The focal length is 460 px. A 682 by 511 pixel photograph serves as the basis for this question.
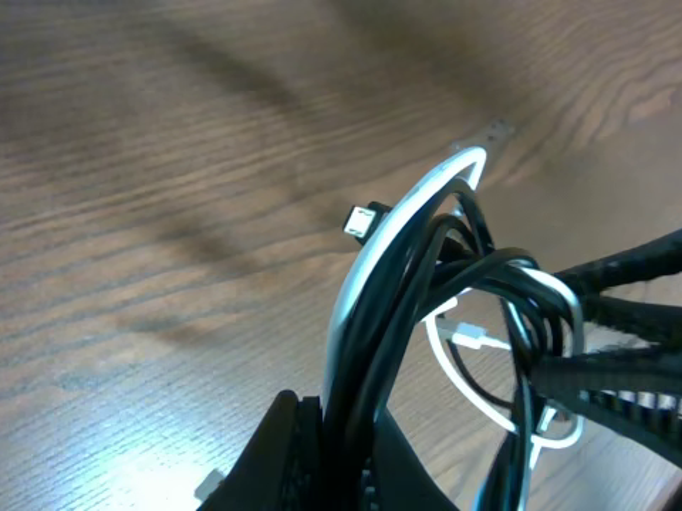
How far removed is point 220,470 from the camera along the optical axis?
265 millimetres

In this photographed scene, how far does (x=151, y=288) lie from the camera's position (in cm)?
25.4

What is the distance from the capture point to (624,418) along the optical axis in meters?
0.142

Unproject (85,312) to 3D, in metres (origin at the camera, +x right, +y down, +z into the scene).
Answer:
(-0.133, 0.030, 0.236)

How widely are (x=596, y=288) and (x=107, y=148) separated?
9.61 inches

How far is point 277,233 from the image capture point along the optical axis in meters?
0.293

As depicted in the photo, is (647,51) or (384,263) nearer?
(384,263)

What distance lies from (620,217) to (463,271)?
1.492ft

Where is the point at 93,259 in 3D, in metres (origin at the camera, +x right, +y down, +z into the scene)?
(-0.131, 0.002, 0.240)

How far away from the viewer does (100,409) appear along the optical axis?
0.776ft

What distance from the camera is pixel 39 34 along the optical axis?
23.5 cm

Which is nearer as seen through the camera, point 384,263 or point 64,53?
point 384,263

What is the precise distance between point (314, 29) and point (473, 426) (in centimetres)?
31.9

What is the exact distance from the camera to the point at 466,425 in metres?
0.361

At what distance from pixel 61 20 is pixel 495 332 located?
363mm

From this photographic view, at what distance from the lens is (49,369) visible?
0.743 ft

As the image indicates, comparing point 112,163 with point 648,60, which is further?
point 648,60

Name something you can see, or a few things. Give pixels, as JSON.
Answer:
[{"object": "black cable", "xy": [405, 312]}]
